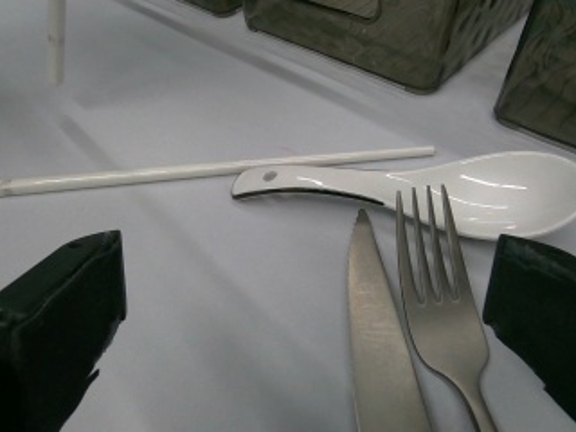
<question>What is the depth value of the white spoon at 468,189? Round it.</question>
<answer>It's about 16 cm away.</answer>
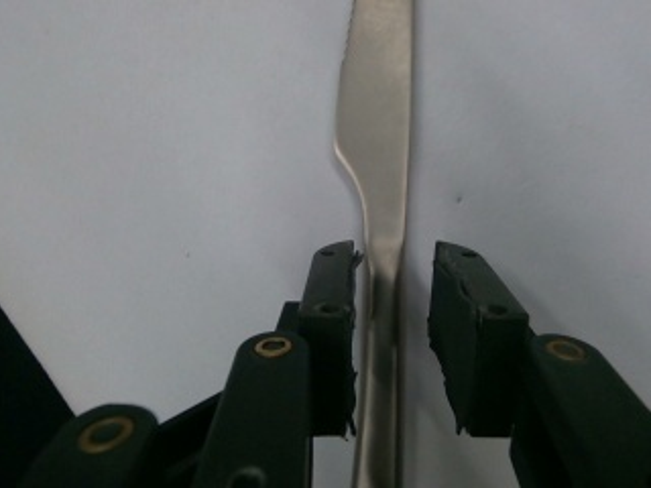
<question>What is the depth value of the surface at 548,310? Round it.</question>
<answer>It's about 11 cm away.</answer>
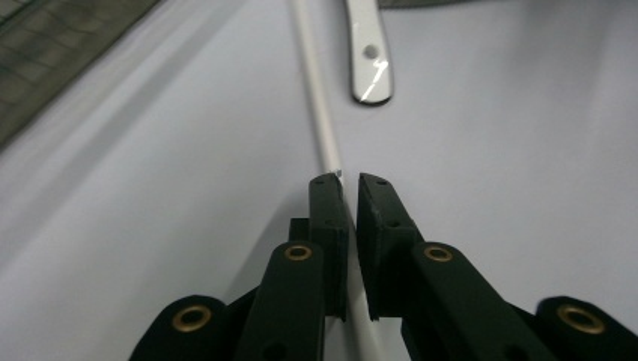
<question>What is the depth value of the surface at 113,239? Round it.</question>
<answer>It's about 11 cm away.</answer>
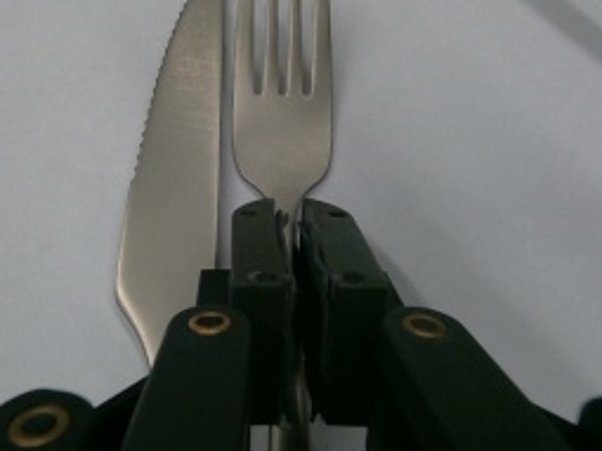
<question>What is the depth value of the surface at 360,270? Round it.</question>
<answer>It's about 8 cm away.</answer>
